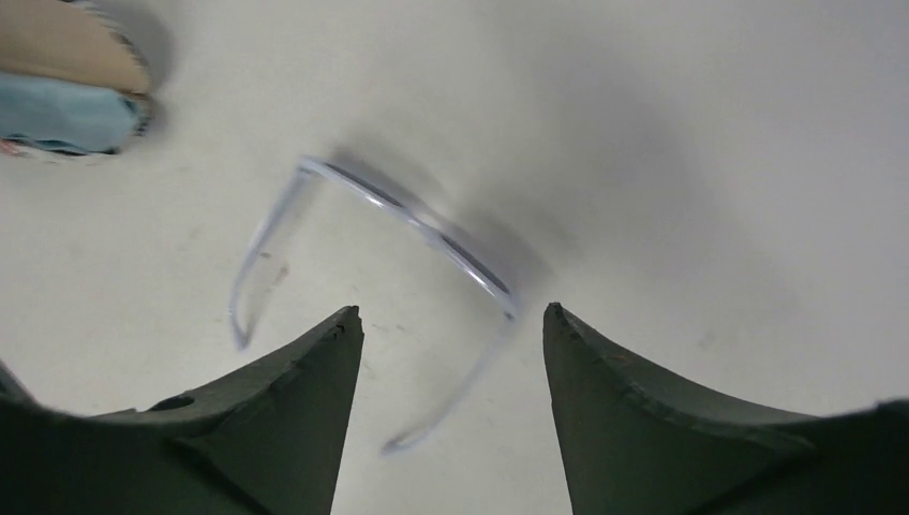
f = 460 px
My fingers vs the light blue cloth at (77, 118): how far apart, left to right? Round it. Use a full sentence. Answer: Lining my fingers up with the light blue cloth takes a sideways move of 23 centimeters to the left.
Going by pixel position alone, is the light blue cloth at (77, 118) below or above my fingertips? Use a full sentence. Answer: The light blue cloth at (77, 118) appears above the fingertips in the shot.
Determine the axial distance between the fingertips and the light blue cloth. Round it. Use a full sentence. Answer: To be level with the light blue cloth, the gripper must still advance 17 centimeters.
